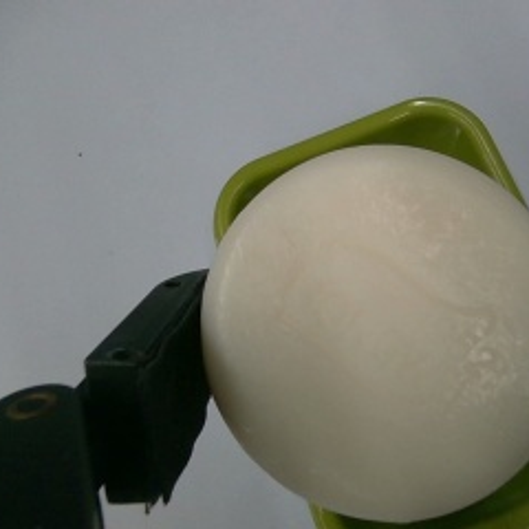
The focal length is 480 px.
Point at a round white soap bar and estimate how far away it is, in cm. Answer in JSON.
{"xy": [389, 322], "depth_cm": 7.2}
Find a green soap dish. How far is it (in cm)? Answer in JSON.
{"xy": [430, 124], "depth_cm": 15.6}
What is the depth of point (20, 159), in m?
0.201
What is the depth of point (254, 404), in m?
0.075
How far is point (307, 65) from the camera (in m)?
0.201
